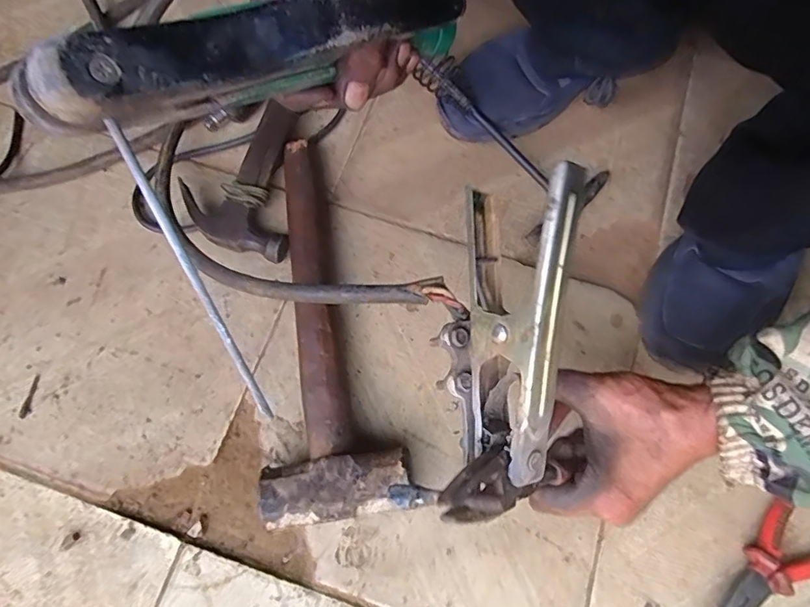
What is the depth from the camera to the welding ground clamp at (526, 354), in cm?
28.2
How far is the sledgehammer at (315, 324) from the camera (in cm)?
42.2
